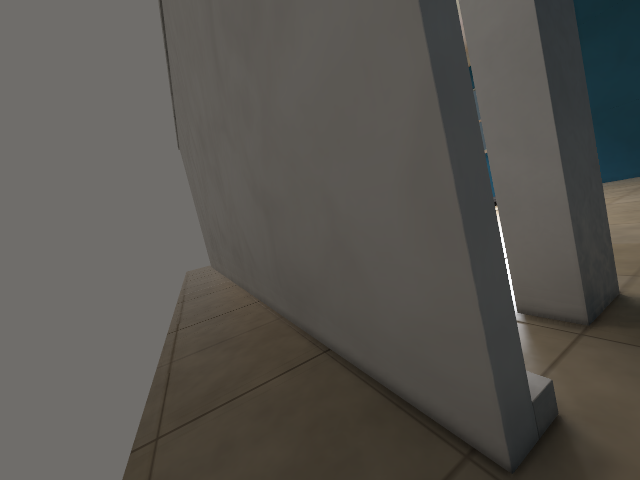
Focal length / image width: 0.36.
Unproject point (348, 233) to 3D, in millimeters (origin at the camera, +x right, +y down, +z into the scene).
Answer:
(62, -14, 539)

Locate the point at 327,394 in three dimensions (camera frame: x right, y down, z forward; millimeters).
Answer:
(17, 360, 579)

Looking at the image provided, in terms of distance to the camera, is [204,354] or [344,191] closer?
[344,191]

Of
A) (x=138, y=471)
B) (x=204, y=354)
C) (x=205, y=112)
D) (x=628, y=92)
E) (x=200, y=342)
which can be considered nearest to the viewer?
(x=138, y=471)

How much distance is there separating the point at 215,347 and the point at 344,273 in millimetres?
729

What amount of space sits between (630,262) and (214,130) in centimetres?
203.8

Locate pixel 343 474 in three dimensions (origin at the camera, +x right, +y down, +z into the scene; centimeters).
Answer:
(3.7, 36.8, 39.0)

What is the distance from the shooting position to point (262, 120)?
81.7 centimetres

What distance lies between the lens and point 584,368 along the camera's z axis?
0.481 m

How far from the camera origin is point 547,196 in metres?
0.610

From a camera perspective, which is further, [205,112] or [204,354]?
[205,112]

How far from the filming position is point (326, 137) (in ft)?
1.724

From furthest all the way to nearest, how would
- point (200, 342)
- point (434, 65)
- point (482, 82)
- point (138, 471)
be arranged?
1. point (200, 342)
2. point (482, 82)
3. point (138, 471)
4. point (434, 65)

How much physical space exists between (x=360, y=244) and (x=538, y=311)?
0.578m

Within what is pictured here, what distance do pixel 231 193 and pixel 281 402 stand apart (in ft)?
4.174

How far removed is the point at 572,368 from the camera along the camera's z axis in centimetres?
48.8

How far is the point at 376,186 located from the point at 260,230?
829mm

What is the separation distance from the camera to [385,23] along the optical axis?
1.118ft

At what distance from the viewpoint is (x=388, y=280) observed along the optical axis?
1.516ft

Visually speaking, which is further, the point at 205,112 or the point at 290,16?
the point at 205,112

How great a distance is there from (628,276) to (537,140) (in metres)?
0.609

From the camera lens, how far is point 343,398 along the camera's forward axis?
0.554 m

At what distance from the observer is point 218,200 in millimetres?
2126
